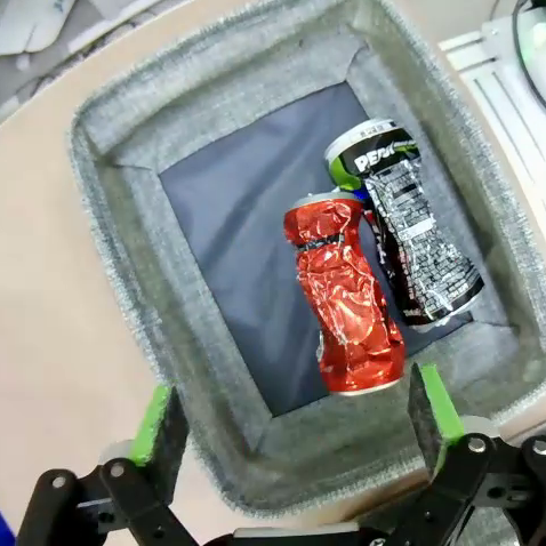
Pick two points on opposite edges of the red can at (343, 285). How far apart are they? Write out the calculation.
True size ≈ 12.3 cm
Edges: (320, 195), (370, 391)
Size in pixels = sqrt((370 - 320)^2 + (391 - 195)^2) = 202 px
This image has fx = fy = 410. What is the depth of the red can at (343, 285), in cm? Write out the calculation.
Distance from the camera = focal length * true size / size in pixels = 410 * 12.3 / 202 = 25.0 cm
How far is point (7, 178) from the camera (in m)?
0.33
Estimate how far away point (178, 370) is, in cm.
24.2
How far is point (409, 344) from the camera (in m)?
0.28
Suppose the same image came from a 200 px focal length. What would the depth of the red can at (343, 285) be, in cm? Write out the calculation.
Distance from the camera = focal length * true size / size in pixels = 200 * 12.3 / 202 = 12.2 cm
